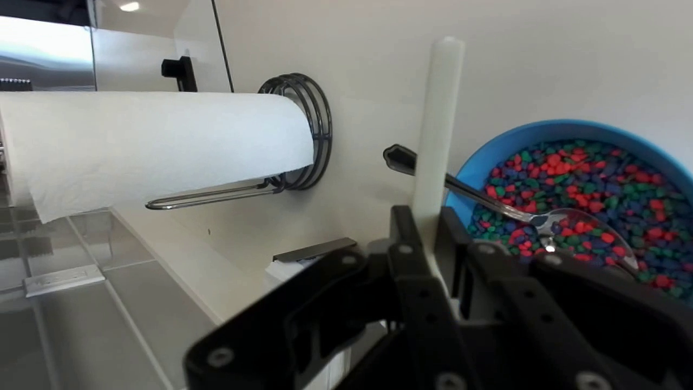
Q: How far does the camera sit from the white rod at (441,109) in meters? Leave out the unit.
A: 0.142
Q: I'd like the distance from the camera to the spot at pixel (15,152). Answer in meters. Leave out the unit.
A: 0.300
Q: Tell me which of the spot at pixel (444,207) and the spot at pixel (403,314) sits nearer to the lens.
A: spot at pixel (403,314)
